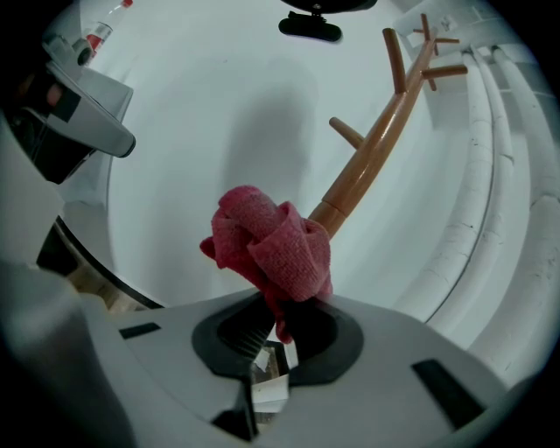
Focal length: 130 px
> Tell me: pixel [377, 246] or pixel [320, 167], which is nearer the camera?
pixel [320, 167]
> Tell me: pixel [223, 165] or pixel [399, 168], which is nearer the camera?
pixel [223, 165]
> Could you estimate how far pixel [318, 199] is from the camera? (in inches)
13.2 inches
